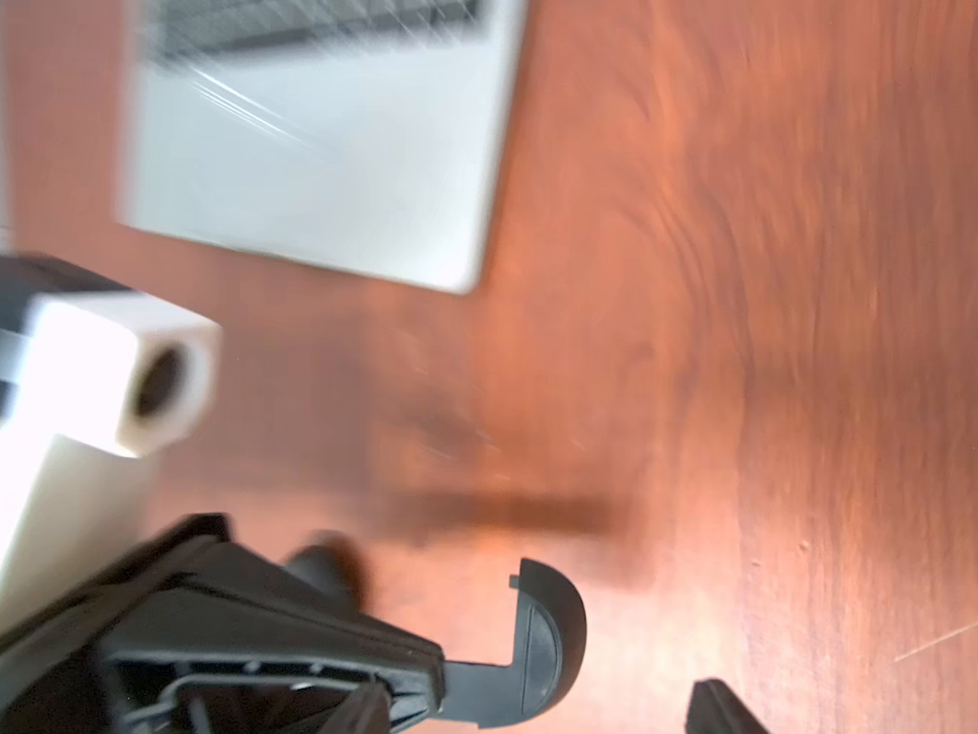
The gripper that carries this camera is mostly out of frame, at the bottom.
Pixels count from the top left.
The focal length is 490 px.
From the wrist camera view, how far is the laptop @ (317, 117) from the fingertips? 11.3 inches
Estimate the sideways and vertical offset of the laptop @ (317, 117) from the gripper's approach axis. 4.9 inches left / 4.4 inches up
